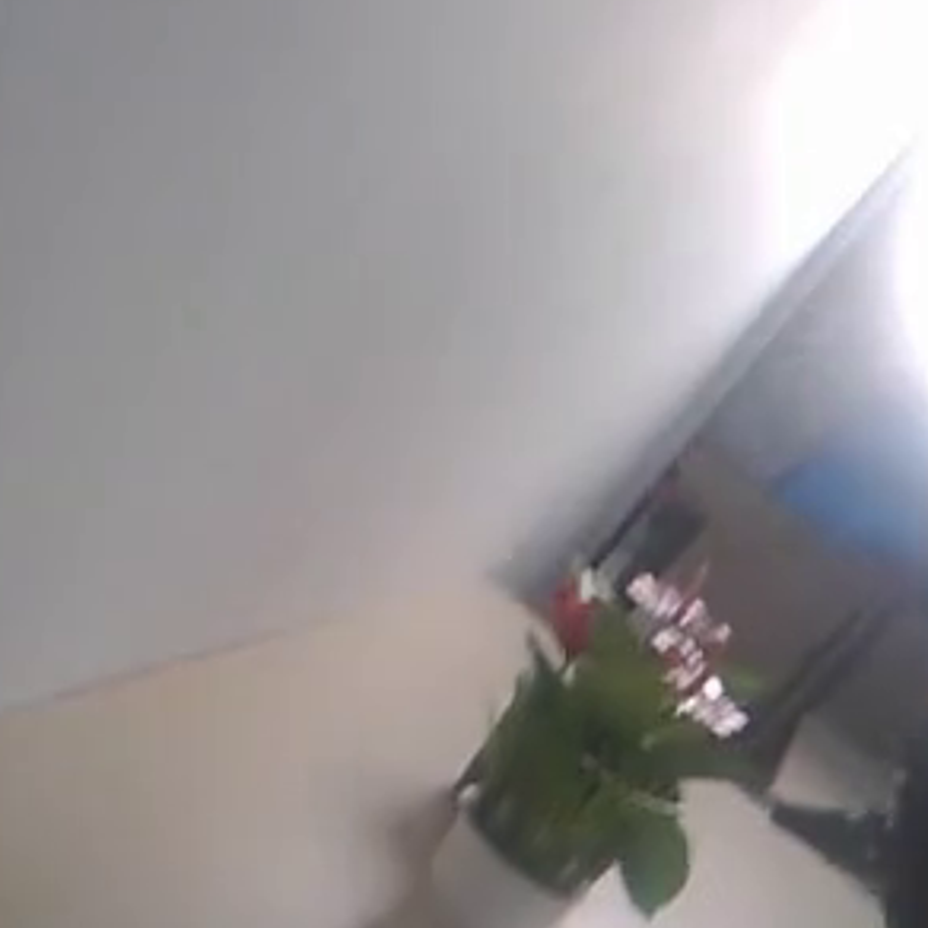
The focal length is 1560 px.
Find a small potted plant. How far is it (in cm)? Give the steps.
Location: (573, 786)
Opposite edges: (498, 723), (678, 811)
Apparent span = sqrt((678 - 498)**2 + (811 - 723)**2) = 200 px
Actual span ~ 14.9 cm
Distance from the camera = focal length * actual span / apparent span = 1560 * 14.9 / 200 = 116.2 cm
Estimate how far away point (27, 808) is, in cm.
98.5
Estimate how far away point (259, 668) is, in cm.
134.1
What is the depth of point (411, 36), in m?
0.849
